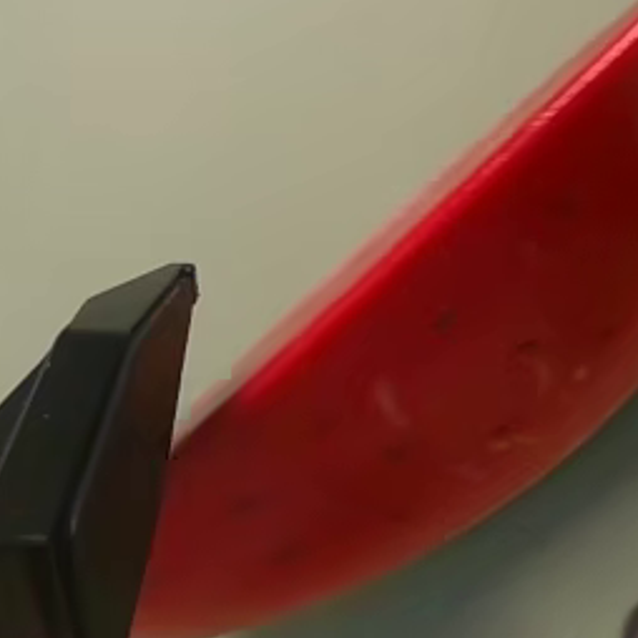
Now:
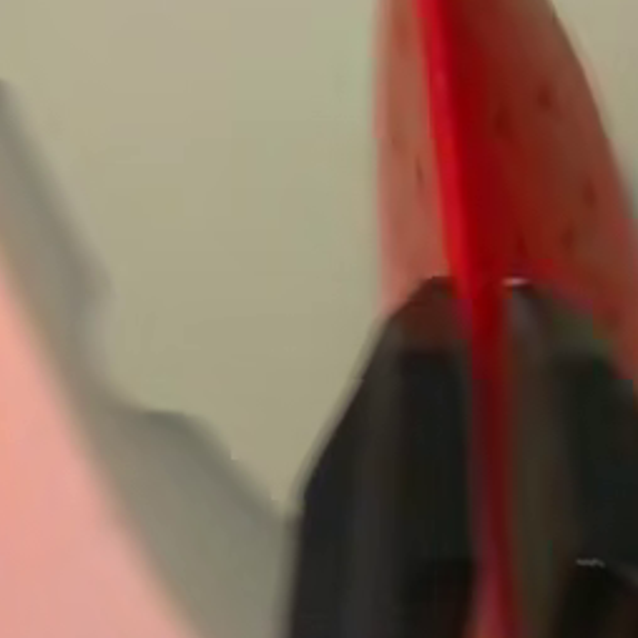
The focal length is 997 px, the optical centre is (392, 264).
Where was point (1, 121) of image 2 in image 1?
out of view
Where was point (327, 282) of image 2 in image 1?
hidden
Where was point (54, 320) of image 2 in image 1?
out of view
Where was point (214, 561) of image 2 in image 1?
out of view
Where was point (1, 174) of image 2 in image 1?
out of view
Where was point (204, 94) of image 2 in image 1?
out of view
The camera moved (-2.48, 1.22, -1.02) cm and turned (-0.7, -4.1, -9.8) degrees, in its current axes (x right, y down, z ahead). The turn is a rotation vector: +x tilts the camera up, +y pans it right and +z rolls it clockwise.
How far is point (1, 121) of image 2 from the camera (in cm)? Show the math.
Same point in image 1: out of view, so can't triangulate
Depth ≈ 24.6 cm
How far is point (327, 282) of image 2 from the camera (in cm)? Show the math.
Same point in image 1: hidden, so can't triangulate
Depth ≈ 20.5 cm
